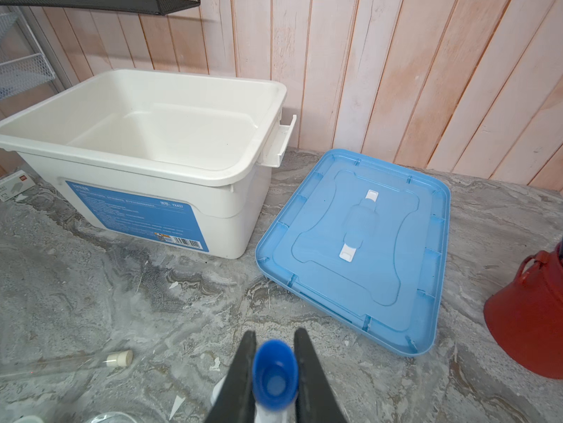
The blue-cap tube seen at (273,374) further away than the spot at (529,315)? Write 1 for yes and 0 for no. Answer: 0
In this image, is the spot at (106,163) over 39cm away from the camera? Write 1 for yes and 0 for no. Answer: 0
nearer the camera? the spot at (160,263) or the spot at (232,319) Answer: the spot at (232,319)
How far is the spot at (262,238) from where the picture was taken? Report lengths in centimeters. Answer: roughly 36.1cm
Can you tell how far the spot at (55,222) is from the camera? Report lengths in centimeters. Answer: roughly 39.7cm
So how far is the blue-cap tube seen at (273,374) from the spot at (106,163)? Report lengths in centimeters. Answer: roughly 25.1cm
